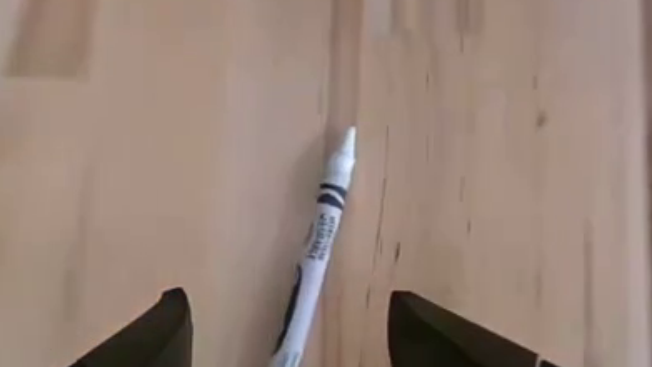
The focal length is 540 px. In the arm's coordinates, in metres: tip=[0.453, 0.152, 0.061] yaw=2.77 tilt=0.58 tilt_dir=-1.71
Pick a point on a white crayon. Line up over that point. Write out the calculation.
White crayon: at (310, 271)
Where the gripper would land: (309, 319)
Gap right in the picture ≈ 0.001 m
Gap up in the picture ≈ 0.015 m
Picture right, in the arm's axes = (cos(yaw), sin(yaw)) = (cos(2.77), sin(2.77)) = (-0.932, 0.363)
Picture up, in the arm's axes = (-sin(yaw), cos(yaw)) = (-0.363, -0.932)
Move = gap right × picture right + gap up × picture up = 0.001 × (-0.932, 0.363) + 0.015 × (-0.363, -0.932) = (-0.006, -0.014) m
New position = tip + move = (0.453, 0.152) + (-0.006, -0.014) = (0.447, 0.138) m
Distance to move = √((-0.006)² + (-0.014)²) = 0.015 m
Lined up already (within 0.02 m)? 0.015 < 0.02, so yes
